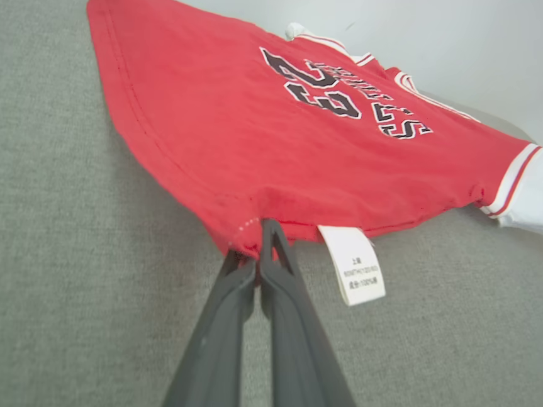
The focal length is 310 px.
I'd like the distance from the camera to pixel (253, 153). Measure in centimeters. Somewhere near 17.6 centimeters.
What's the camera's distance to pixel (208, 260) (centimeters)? 14.4 centimeters from the camera.
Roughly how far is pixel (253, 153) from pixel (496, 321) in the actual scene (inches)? 8.0 inches or so.
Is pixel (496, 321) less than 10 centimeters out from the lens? No.
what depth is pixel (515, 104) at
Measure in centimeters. Around 78.8 centimeters.
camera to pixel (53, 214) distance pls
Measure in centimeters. Approximately 12.5 centimeters.
